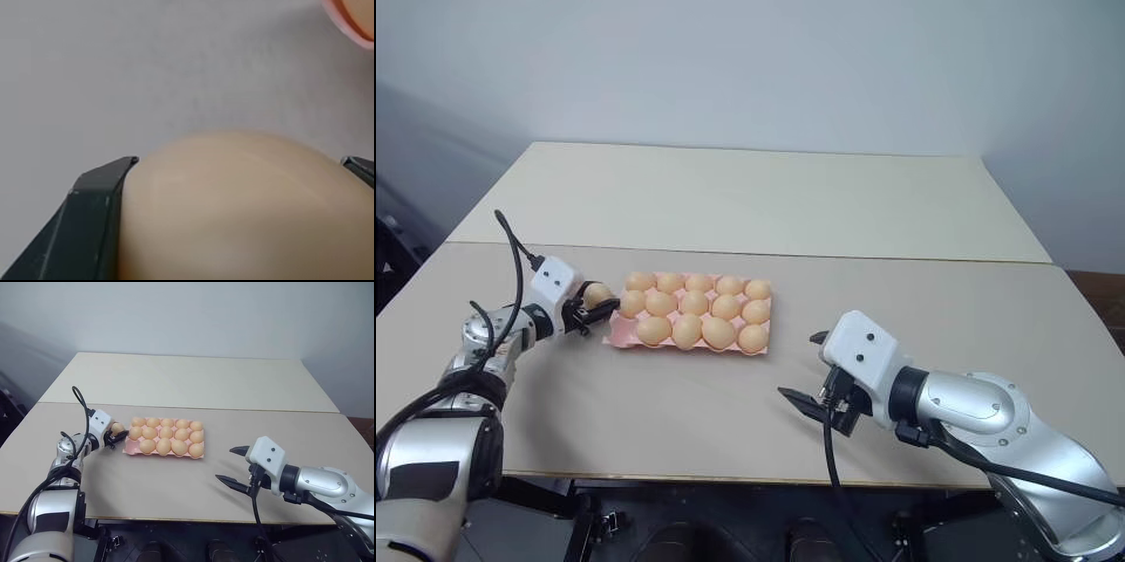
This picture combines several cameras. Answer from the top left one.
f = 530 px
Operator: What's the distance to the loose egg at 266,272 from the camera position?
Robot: Approx. 2.5in
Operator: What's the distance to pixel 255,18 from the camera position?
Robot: Approx. 5.4in
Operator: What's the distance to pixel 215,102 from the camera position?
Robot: Approx. 4.9in
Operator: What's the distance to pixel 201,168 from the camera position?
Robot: Approx. 3.0in
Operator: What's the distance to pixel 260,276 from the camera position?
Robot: Approx. 2.5in
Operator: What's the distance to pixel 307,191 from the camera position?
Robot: Approx. 2.8in
